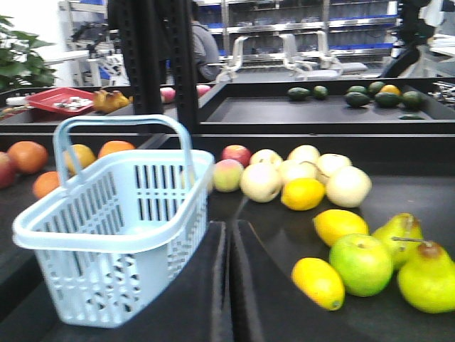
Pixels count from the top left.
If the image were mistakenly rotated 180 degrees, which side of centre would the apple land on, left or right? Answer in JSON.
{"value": "left"}
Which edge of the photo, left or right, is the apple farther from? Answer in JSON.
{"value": "left"}
